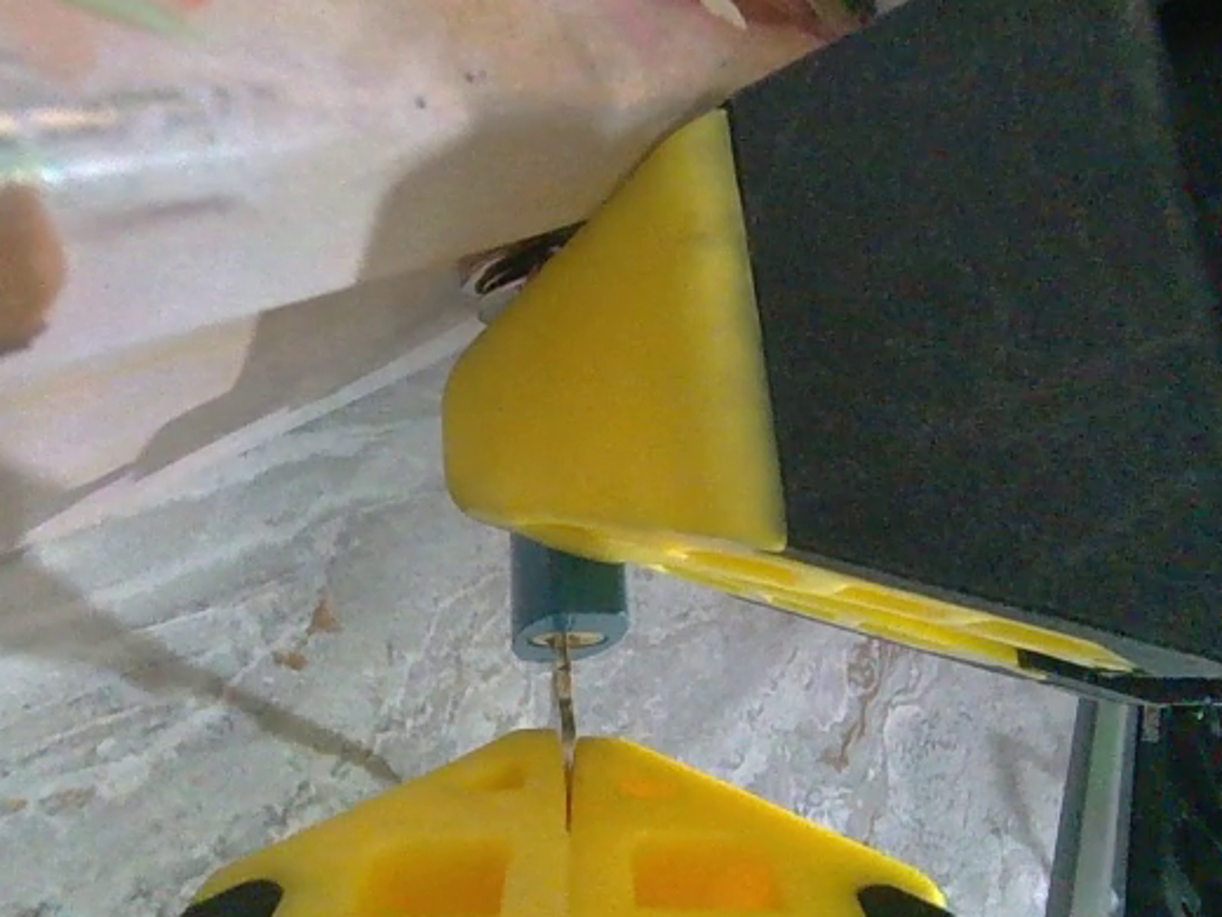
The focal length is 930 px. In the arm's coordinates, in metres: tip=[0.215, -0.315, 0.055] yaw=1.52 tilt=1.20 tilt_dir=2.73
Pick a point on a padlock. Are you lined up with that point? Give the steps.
Padlock: pixel (569, 596)
Where the gripper would land if it went straight down: (567, 790)
Error right in the image ≈ -0.007 m
Error up in the image ≈ 0.017 m
Image right, in the arm's axes = (cos(yaw), sin(yaw)) = (cos(1.52), sin(1.52)) = (0.051, 0.999)
Image up, in the arm's axes = (-sin(yaw), cos(yaw)) = (-0.999, 0.051)
Move = error right × image right + error up × image up = -0.007 × (0.051, 0.999) + 0.017 × (-0.999, 0.051) = (-0.017, -0.006) m
Goal = tip + move = (0.215, -0.315) + (-0.017, -0.006) = (0.198, -0.321) m
Length of the move = √((-0.017)² + (-0.006)²) = 0.018 m
Lined up (within 0.02 m)? 0.018 < 0.02, so yes
